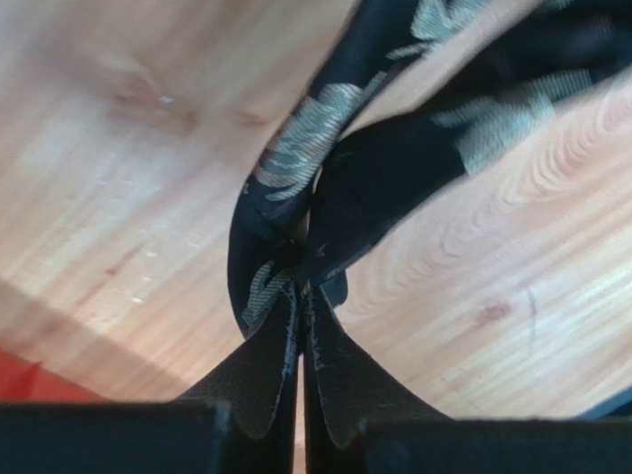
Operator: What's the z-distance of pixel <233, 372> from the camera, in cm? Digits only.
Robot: 8.9
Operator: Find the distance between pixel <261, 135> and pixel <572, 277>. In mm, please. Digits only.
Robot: 152
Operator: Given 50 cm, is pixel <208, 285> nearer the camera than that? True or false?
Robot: True
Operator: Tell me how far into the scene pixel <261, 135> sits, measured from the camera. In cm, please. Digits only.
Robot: 18.2
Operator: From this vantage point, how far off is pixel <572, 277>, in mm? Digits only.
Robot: 251
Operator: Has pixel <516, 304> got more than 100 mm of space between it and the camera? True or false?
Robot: True
